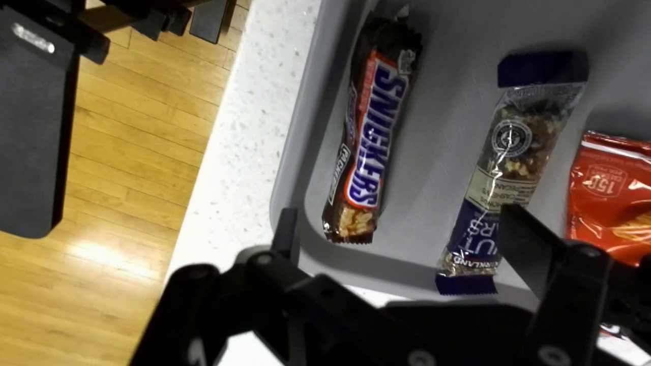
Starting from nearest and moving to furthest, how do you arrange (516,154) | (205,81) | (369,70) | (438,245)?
(369,70)
(516,154)
(438,245)
(205,81)

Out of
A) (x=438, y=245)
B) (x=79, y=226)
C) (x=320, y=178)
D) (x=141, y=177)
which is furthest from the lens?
(x=79, y=226)

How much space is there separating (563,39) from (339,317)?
7.20 inches

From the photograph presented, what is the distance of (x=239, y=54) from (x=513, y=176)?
161 mm

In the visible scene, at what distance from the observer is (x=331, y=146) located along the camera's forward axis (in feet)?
0.712

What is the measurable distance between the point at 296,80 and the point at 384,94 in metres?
0.055

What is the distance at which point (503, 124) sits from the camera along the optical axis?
19.5 centimetres

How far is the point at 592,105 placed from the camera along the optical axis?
202 millimetres

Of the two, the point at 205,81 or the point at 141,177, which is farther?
the point at 141,177

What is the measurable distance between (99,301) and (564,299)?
193.1 centimetres

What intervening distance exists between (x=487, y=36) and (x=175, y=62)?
1063 millimetres

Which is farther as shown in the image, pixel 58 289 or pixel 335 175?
pixel 58 289

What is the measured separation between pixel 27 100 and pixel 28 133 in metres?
0.026

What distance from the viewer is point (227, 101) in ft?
0.674

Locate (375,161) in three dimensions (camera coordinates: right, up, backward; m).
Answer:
(0.023, 0.008, -0.186)

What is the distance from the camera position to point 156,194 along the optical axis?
131.6 cm

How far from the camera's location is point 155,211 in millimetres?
1354

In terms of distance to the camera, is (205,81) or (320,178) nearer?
(320,178)

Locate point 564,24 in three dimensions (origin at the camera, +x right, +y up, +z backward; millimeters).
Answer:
(114, 75, -180)

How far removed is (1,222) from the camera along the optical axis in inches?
11.68

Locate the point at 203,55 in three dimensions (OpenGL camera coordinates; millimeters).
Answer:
(-360, 354, -1063)

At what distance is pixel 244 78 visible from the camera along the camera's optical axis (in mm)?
198

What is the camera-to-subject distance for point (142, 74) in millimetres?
1090
